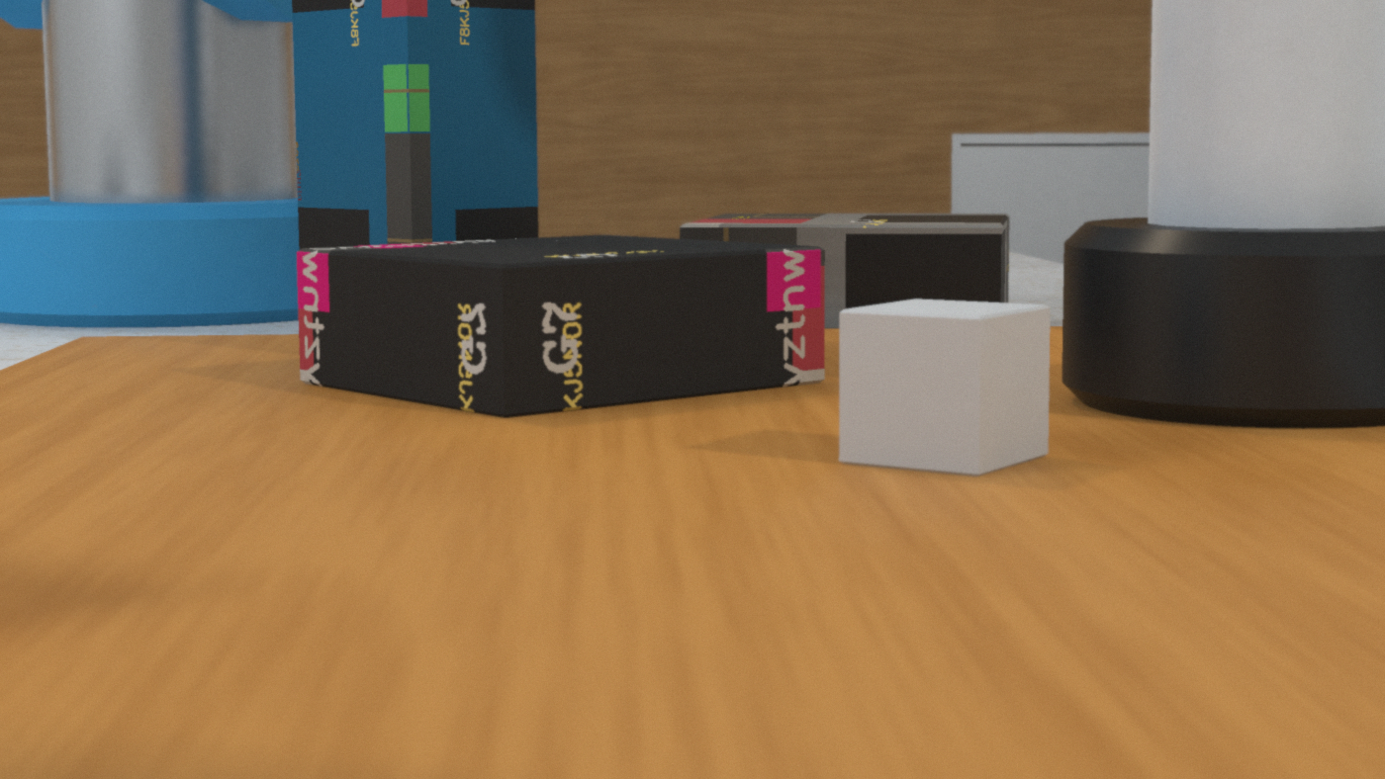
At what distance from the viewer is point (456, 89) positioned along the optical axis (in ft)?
1.597

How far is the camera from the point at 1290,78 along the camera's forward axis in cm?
38.2

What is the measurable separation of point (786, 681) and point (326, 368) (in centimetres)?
25.5

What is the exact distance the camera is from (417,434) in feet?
1.237

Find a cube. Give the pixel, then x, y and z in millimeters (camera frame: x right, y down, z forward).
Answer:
(944, 386), at (39, -1, 328)

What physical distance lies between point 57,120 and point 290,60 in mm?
73

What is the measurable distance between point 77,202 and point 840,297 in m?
0.233

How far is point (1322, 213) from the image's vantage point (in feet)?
1.262

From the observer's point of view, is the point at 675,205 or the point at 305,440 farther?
the point at 675,205

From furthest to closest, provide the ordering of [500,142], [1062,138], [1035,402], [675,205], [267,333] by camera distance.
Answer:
[675,205] > [1062,138] > [267,333] > [500,142] > [1035,402]

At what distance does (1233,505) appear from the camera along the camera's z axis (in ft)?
0.988

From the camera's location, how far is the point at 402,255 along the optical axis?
422 mm

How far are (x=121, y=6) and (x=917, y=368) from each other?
372 mm

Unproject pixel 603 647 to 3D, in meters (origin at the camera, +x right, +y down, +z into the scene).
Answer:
(-0.009, 0.027, 0.221)

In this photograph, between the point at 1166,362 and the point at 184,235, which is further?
the point at 184,235

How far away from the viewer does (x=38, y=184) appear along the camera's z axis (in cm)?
267.2

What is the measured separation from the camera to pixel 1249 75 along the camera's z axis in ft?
1.260

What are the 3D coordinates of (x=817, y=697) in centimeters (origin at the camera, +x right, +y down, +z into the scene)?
(1.2, 2.9, 20.1)
